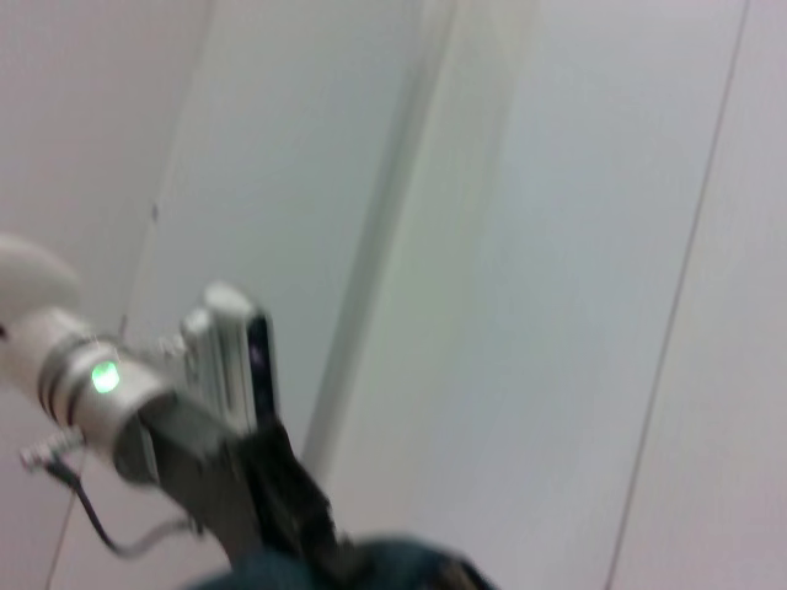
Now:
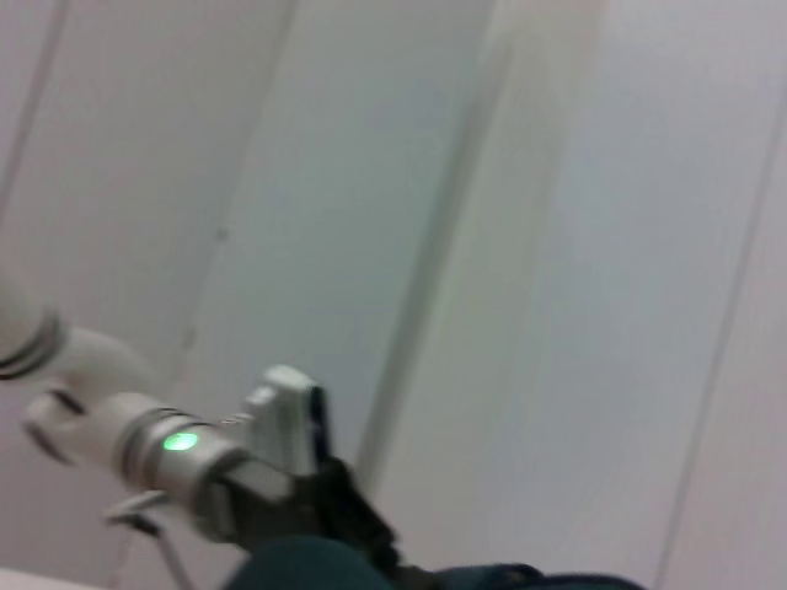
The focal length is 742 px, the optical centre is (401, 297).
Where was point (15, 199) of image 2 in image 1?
out of view
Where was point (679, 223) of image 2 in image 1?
[638, 165]
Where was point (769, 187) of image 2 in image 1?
[732, 119]
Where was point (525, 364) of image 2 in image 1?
[482, 326]
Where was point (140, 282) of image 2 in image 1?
[72, 262]
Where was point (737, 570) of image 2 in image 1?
[713, 526]
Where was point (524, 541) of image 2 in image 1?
[487, 510]
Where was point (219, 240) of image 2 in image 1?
[155, 215]
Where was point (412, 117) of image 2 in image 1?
[355, 77]
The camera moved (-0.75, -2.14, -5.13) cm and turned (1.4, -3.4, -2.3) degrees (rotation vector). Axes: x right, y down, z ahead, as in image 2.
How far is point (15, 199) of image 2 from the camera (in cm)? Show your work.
Same point in image 1: out of view, so can't triangulate
Depth ≈ 141.9 cm
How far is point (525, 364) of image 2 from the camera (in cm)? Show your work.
Same point in image 1: (482, 326)
Lens distortion: small
With the camera's turn undone = (482, 326) rotated by (-1.4, 3.4, 2.3) degrees = (525, 349)
Disparity in y = 349 - 364 = -15 px
Pixels from centre = 349 - 297 = 52 px
Depth = (focal length · move down - pixels from centre · move ahead) / disparity = (742 · (-2.14) - 52 · (-5.13)) / (-15) = (-1587.88 - (-266.76)) / (-15) = -1321.12 / (-15) = 88.1 cm
